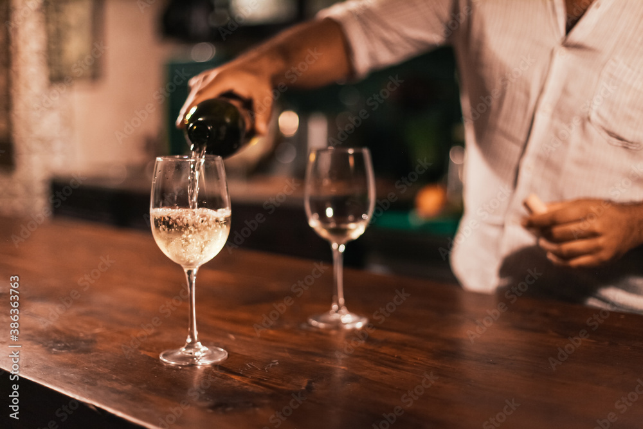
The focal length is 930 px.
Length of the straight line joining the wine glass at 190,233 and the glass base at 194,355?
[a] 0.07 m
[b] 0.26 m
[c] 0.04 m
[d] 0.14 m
[d]
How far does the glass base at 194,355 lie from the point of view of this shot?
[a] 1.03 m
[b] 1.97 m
[a]
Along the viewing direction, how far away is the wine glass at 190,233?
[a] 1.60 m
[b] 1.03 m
[b]
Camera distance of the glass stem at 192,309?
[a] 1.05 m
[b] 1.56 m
[a]
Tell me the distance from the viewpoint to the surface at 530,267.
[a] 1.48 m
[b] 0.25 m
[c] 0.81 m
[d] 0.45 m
[a]
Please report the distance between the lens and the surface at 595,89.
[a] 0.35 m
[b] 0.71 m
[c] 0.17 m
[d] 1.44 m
[d]
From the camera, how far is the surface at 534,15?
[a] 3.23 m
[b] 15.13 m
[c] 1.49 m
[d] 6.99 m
[c]
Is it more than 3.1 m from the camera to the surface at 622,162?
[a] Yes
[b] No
[b]
